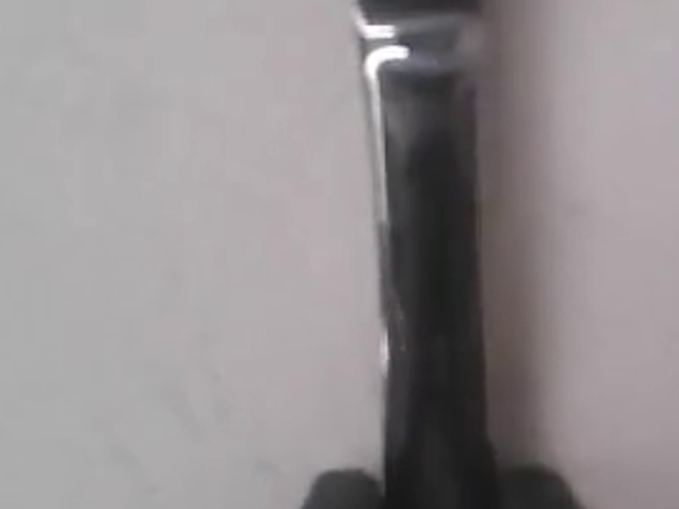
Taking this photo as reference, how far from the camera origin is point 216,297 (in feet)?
0.396

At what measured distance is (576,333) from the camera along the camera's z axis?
0.390 feet

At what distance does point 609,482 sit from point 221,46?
0.184ft

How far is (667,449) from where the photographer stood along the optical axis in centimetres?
12.0

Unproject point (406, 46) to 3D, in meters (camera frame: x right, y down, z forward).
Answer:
(0.006, -0.018, 0.110)

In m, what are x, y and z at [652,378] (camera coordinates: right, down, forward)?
(0.030, 0.012, 0.119)

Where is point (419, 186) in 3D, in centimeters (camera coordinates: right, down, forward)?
(0.7, -0.6, 11.2)

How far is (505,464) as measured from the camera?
0.393 ft

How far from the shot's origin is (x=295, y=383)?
0.121 metres

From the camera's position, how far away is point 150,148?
119 mm

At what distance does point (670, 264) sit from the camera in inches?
4.60

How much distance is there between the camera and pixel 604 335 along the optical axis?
0.390ft

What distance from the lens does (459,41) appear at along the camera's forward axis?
110 mm
